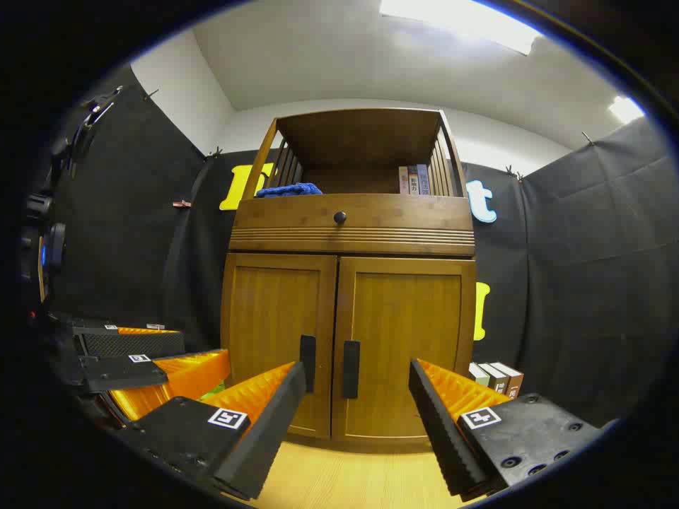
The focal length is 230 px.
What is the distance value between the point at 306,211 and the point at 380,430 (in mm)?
592

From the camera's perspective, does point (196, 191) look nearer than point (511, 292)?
No

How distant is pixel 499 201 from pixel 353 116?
2.981 ft

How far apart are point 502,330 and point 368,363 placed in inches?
34.12

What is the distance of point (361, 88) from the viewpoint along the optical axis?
5.304 feet

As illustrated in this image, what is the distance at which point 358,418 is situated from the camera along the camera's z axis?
0.368 meters

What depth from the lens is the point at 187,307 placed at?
884mm

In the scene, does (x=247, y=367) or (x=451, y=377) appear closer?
(x=451, y=377)

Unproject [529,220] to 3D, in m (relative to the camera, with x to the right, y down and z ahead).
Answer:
(1.051, -0.229, 0.921)

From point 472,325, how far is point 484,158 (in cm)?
162.1

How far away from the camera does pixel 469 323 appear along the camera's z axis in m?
0.366

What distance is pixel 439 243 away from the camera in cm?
41.9

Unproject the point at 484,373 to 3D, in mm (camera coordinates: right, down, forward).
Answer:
(390, 370, 441)

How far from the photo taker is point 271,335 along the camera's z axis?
0.440 m

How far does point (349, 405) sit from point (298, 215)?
1.590ft

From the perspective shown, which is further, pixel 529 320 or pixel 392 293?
pixel 529 320

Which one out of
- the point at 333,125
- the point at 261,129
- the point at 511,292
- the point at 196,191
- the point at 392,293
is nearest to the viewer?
the point at 392,293

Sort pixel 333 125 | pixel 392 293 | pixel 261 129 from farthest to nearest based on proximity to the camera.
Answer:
pixel 261 129 → pixel 333 125 → pixel 392 293

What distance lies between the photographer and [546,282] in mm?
747

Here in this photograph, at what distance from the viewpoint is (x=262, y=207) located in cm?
52.0

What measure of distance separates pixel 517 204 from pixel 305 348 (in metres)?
1.323

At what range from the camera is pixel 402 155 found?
819 mm

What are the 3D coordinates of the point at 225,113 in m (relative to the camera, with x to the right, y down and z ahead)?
(-1.249, -1.694, 1.727)
